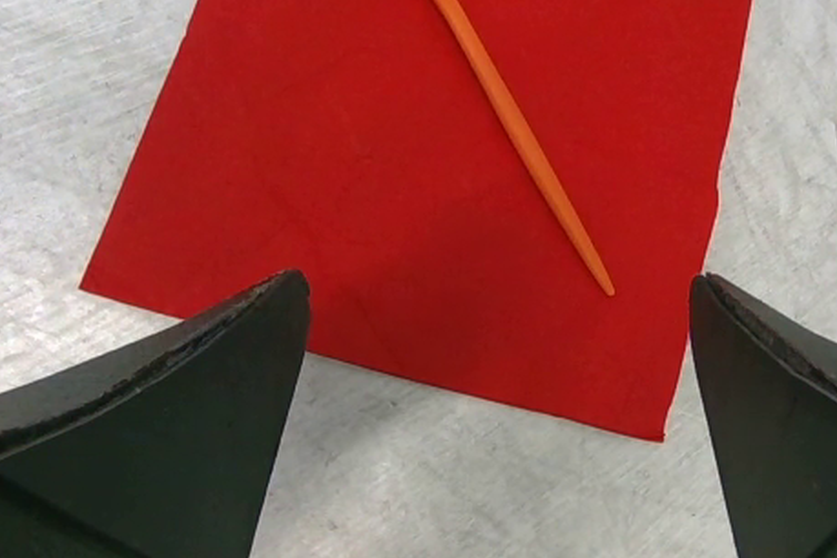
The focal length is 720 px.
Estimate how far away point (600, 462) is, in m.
0.253
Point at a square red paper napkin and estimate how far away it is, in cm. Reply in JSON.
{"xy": [310, 124], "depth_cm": 23.4}
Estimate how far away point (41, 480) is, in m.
0.068
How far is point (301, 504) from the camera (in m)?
0.217
